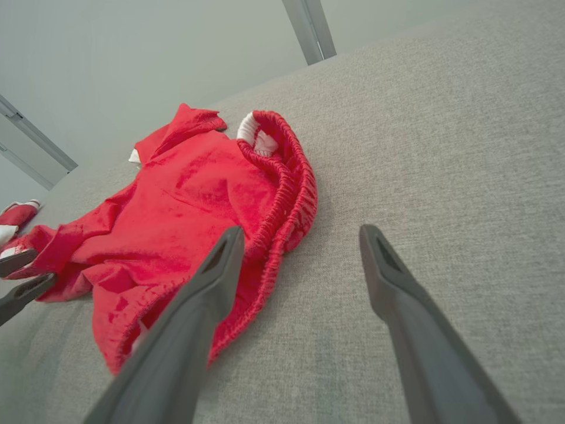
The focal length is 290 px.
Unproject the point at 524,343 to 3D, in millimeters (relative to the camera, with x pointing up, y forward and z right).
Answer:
(-50, 106, 93)

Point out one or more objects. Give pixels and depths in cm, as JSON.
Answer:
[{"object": "garment", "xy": [191, 200], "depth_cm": 23.6}]

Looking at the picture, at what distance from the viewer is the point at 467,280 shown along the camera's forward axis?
5.00 inches

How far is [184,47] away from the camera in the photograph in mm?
708

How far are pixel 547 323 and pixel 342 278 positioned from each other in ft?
0.279

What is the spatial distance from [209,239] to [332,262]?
88 millimetres

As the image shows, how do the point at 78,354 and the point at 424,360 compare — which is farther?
the point at 78,354

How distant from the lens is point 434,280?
0.133 metres

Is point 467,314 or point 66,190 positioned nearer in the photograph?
point 467,314

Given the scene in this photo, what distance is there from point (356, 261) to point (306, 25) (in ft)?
2.097

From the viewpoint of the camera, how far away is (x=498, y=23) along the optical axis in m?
0.249

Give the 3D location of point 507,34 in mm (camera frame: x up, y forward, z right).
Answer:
(149, 230, 188)

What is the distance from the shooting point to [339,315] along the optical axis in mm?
143

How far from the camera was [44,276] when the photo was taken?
241 mm

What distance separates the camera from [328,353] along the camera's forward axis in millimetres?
137

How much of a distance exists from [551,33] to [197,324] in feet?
1.017

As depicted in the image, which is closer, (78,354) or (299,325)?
(299,325)

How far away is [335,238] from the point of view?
0.170 metres
